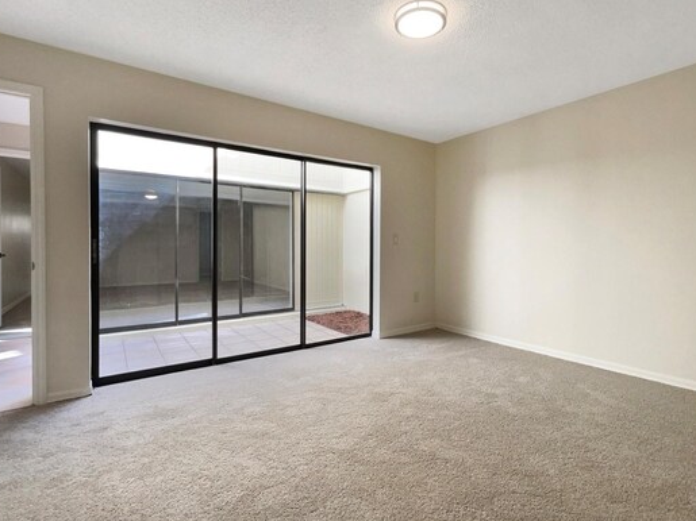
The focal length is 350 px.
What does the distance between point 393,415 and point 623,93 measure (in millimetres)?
3356

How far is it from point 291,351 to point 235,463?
196 centimetres

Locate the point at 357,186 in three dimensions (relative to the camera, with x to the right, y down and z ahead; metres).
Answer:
(0.17, -1.19, 5.63)

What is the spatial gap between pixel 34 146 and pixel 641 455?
431 centimetres

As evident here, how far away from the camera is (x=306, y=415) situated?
2.45 meters

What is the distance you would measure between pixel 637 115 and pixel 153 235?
4.73m

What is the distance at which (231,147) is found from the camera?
11.5ft

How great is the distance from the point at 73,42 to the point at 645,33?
393 centimetres

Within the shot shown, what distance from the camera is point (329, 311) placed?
565 centimetres

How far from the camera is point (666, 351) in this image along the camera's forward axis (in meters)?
2.79

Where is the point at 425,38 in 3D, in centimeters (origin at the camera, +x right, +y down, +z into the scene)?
(53, -152, 234)

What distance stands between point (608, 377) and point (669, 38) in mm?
2627

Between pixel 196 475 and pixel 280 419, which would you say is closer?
pixel 196 475

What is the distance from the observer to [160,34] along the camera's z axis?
243 cm

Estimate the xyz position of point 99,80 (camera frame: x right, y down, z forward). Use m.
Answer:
(-1.90, -1.39, 2.81)

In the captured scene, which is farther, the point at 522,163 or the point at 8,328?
the point at 8,328

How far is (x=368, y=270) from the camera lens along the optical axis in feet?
16.6

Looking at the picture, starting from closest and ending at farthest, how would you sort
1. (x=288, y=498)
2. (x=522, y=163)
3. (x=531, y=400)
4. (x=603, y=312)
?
(x=288, y=498)
(x=531, y=400)
(x=603, y=312)
(x=522, y=163)

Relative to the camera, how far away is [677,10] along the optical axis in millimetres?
1955

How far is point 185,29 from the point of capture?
2.36m

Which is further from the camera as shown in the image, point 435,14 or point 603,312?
point 603,312

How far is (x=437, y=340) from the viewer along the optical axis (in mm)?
4193

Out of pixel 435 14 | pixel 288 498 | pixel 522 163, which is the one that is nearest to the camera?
pixel 288 498
